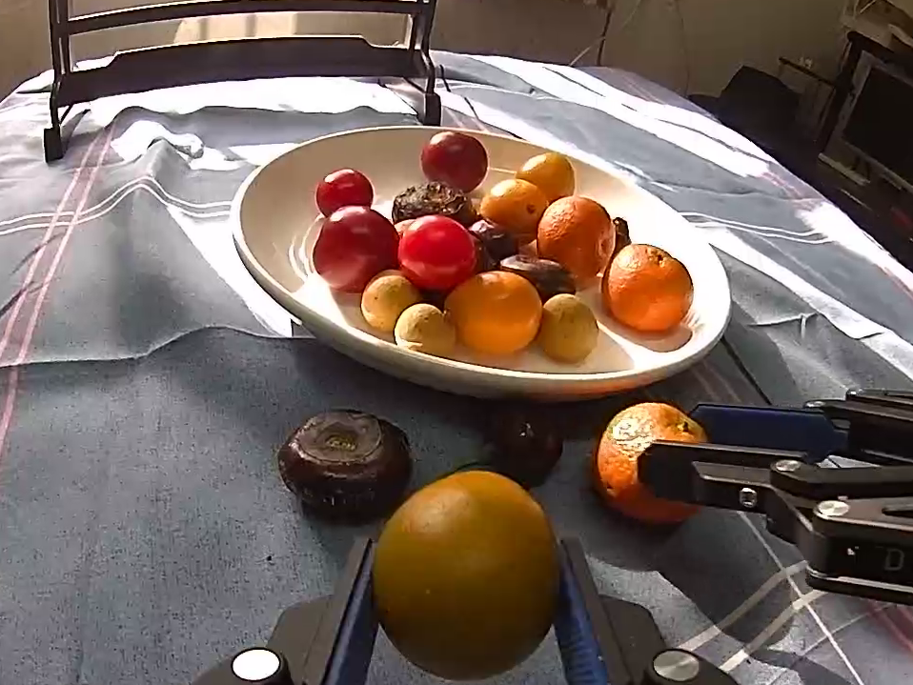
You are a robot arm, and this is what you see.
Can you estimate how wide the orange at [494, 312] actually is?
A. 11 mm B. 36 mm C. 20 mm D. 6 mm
B. 36 mm
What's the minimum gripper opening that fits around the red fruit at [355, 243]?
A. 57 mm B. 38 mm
B. 38 mm
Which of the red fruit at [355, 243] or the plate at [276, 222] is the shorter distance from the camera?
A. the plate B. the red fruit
B. the red fruit
